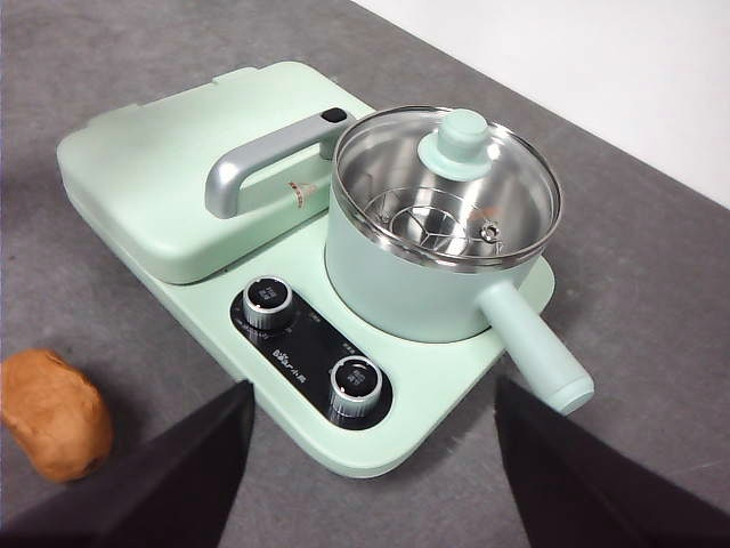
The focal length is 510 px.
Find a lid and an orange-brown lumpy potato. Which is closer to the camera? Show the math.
Lid: at (452, 193), depth ~ 38.2 cm
Orange-brown lumpy potato: at (57, 419), depth ~ 30.4 cm
Comparison: 30.4 < 38.2
Closer: orange-brown lumpy potato
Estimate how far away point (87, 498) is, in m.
0.074
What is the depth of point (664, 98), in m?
0.618
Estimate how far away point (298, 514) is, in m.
0.331
